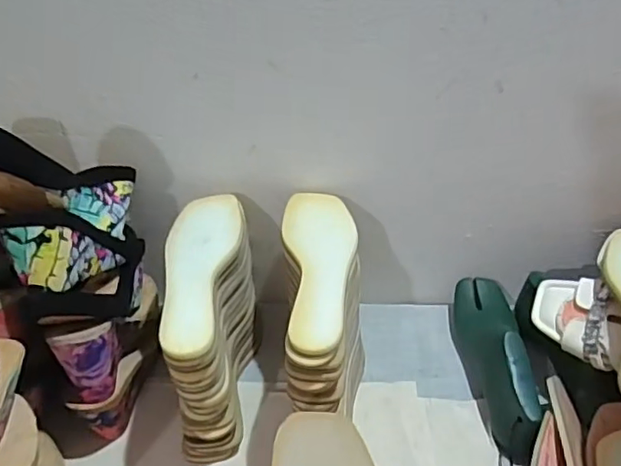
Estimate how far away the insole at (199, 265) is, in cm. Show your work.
Opposite edges: (217, 194), (170, 356)
Physical size ≈ 18.1 cm
Size in the image = √((217 − 170)² + (356 − 194)²) = 169 px
Focal length ≈ 580 px
Depth = focal length × physical size / size in the image = 580 × 18.1 / 169 = 62.1 cm
